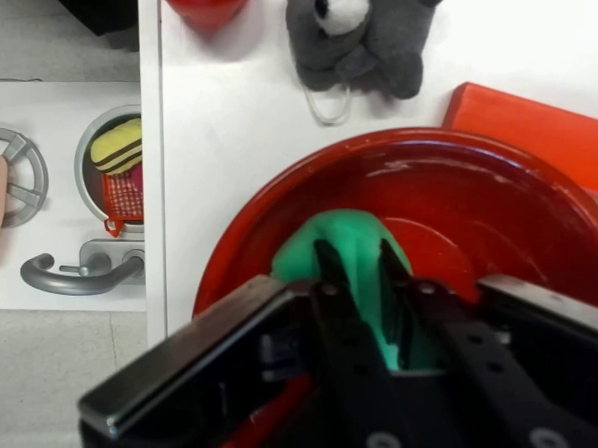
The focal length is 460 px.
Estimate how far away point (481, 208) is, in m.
0.181
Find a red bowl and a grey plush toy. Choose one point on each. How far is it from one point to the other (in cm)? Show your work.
Red bowl: at (484, 213), depth ≈ 18.2 cm
Grey plush toy: at (354, 36), depth ≈ 17.6 cm
Gap across the image ≈ 8.6 cm
Depth gap = 18.2 - 17.6 = 0.6 cm
Straight-line distance = √(gap across the image² + depth gap²) = √(8.6² + 0.6²) = 8.6 cm
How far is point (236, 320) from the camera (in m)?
0.112
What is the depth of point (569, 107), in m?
0.204
